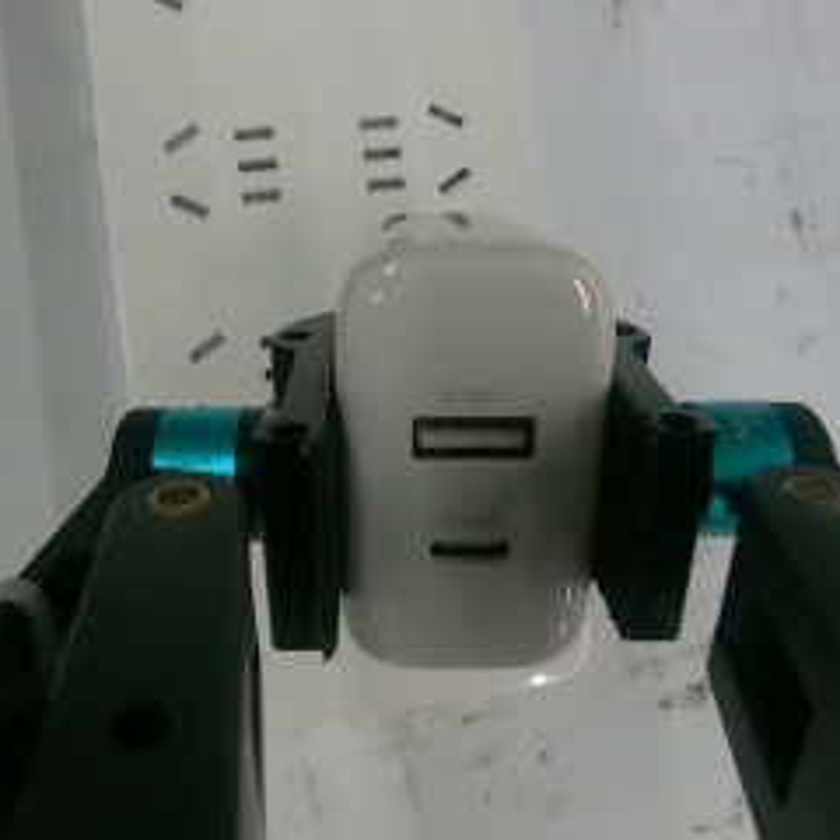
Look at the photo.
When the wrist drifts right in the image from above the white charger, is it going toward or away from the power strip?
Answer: away from
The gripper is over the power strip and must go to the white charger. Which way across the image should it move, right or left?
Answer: right
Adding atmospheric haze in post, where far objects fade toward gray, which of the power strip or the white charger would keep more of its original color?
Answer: the white charger
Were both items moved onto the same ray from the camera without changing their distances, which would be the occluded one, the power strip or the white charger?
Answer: the power strip
